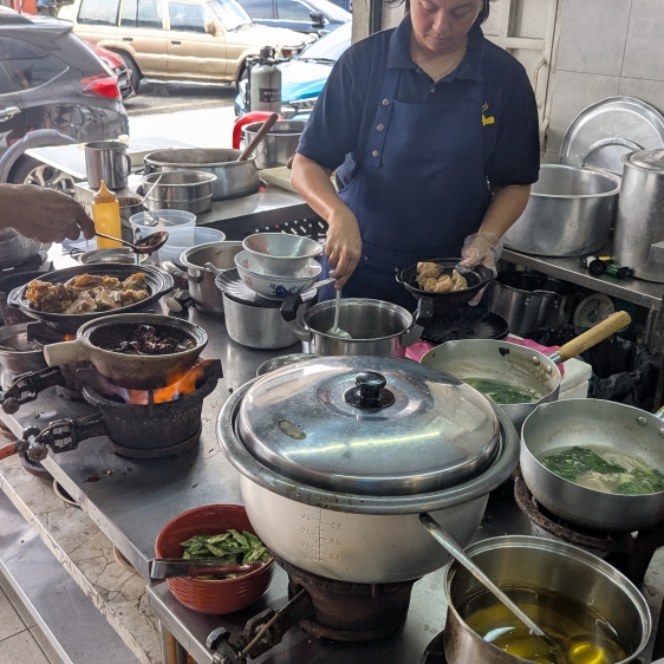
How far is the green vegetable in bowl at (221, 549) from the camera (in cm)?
149.8
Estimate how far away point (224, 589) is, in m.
1.36
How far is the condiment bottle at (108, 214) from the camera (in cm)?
274.0
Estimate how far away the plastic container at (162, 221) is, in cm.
301.0
